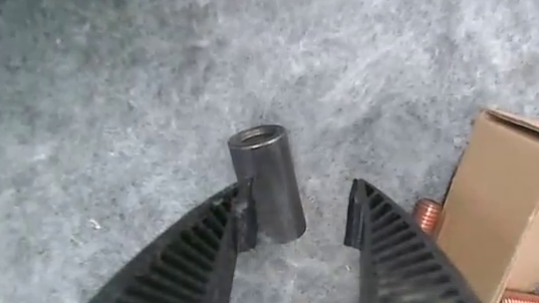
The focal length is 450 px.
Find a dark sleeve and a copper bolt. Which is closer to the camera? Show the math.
Dark sleeve: at (267, 180), depth ≈ 13.7 cm
Copper bolt: at (429, 214), depth ≈ 16.4 cm
Compare the depths: 13.7 < 16.4
Answer: dark sleeve
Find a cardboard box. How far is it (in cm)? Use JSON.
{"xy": [534, 200], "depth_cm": 13.4}
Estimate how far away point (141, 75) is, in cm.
13.2
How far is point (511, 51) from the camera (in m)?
0.167
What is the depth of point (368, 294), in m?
0.092
